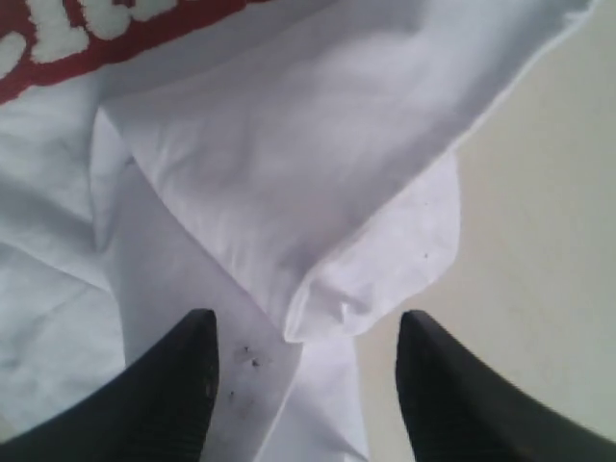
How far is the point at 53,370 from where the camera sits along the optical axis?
235mm

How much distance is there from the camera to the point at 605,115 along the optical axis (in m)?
0.22

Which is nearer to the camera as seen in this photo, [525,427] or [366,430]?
[525,427]

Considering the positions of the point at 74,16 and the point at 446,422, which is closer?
the point at 446,422

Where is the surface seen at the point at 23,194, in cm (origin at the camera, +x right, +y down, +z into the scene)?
(-13.5, -0.8, 22.8)

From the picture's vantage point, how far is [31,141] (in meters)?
0.23

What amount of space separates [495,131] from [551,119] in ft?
0.08

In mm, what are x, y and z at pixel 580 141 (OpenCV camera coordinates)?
(125, -33, 218)

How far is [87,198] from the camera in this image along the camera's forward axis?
230mm

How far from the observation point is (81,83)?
0.742ft

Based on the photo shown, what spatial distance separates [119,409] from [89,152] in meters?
0.17

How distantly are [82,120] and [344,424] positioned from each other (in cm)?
19.0

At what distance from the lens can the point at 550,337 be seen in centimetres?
22.3

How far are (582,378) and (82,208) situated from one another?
0.818 feet

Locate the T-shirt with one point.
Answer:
[289, 182]

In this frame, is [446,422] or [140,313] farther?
[140,313]

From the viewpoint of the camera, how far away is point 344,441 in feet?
0.74

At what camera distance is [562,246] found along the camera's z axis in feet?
0.73
